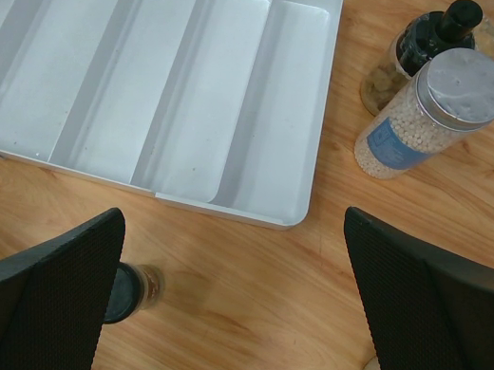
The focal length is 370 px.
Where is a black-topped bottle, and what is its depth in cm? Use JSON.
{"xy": [436, 32], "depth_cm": 28.9}
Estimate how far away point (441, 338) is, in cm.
8.0
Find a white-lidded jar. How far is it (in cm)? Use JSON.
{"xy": [455, 96], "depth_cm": 24.1}
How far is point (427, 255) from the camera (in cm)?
9.4
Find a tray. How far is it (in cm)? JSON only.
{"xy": [149, 70], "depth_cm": 40.1}
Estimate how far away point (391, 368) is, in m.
0.106
